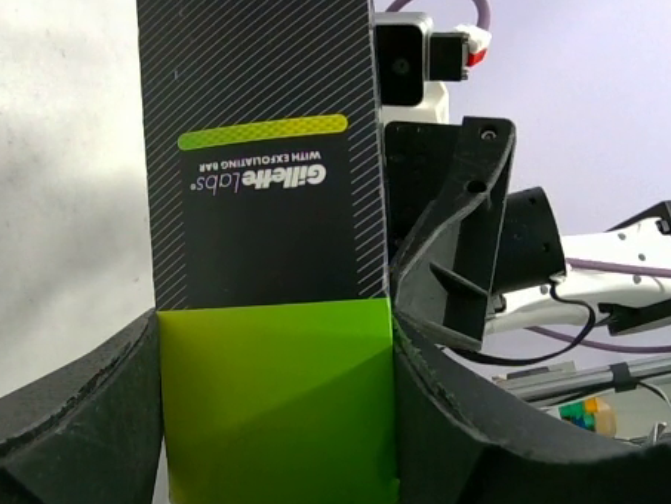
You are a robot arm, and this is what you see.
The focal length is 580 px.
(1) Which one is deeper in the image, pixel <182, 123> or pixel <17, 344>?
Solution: pixel <17, 344>
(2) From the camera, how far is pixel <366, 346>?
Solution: 12 centimeters
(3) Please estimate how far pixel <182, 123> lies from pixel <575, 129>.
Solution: 78 centimeters
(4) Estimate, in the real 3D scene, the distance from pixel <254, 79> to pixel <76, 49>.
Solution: 35 centimeters
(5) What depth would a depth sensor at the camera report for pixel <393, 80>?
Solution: 30 centimeters
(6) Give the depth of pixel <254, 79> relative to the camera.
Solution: 13 centimeters
